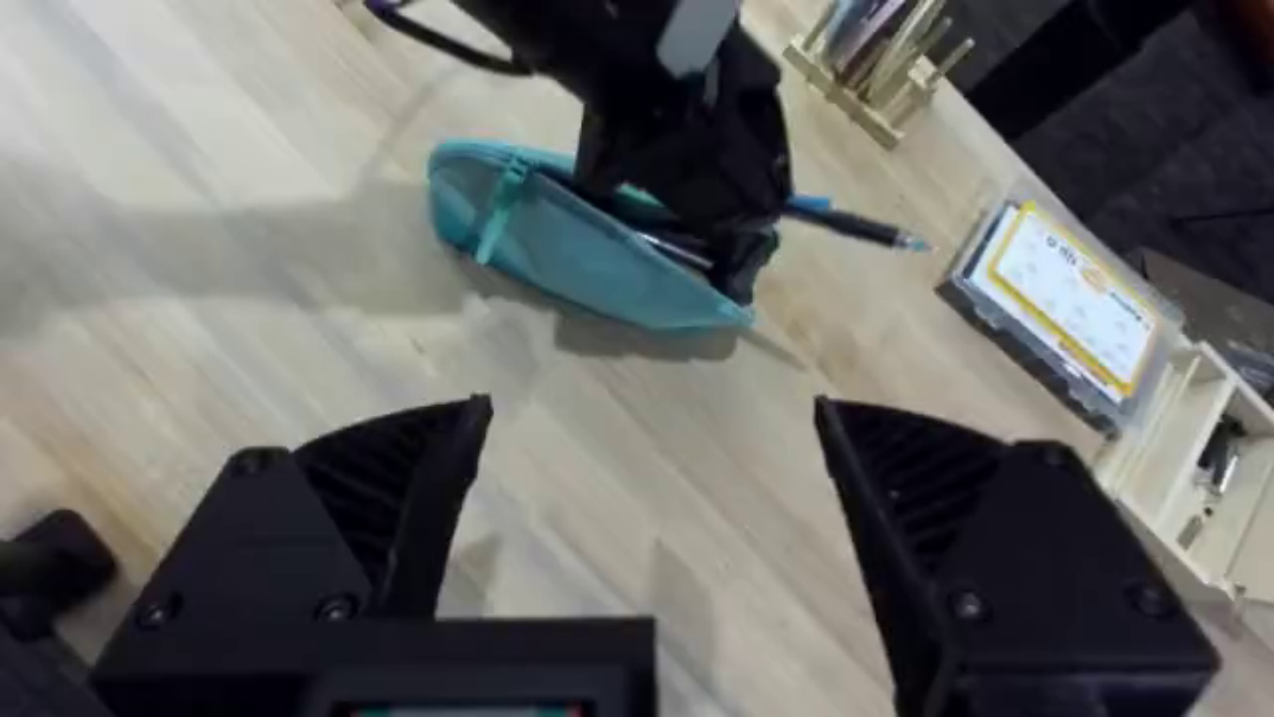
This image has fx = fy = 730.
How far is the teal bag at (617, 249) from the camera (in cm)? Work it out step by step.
Actual span ≈ 20.3 cm
Endpoints: (429, 169), (721, 293)
Span in the image = sqrt((721 - 429)^2 + (293 - 169)^2) = 317 px
Distance from the camera = focal length * actual span / span in the image = 730 * 20.3 / 317 = 46.7 cm
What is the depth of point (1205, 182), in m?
2.164
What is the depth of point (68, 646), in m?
0.382
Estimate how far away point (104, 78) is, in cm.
46.4
